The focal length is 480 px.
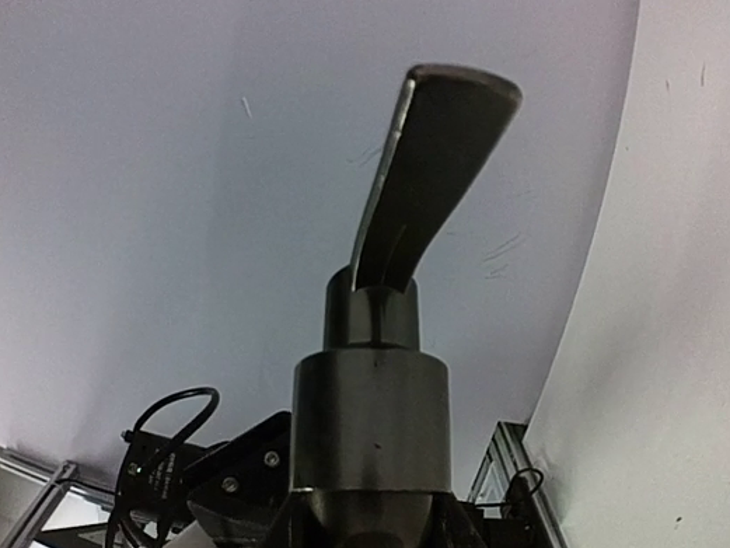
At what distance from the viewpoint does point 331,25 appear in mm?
515

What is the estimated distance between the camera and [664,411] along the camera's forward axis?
0.36 meters

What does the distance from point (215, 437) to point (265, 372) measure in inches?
6.17

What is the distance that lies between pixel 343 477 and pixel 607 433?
0.48m

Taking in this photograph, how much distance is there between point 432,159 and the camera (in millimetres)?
67

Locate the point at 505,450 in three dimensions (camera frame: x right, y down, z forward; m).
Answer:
(0.207, 0.262, 0.664)

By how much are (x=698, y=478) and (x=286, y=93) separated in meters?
0.57

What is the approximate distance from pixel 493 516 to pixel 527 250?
362 mm

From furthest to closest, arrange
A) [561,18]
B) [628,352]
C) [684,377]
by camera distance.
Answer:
[561,18] → [628,352] → [684,377]

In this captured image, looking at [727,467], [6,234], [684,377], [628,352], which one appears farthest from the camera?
[6,234]

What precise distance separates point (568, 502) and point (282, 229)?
0.48 m

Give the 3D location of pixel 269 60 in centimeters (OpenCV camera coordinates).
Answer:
(-11.3, -25.2, 52.8)

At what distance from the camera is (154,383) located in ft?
2.20

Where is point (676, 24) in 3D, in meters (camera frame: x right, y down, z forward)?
(0.338, -0.270, 0.401)

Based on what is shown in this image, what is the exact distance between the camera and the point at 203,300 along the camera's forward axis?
627 mm

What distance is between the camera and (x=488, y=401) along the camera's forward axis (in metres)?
0.67

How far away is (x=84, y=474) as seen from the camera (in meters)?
0.74

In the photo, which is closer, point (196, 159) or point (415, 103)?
point (415, 103)

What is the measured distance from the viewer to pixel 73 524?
29.61 inches

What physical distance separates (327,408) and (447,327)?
22.42 inches

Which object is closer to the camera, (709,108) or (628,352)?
(709,108)

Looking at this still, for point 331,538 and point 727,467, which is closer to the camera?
point 331,538

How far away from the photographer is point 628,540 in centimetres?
35.9
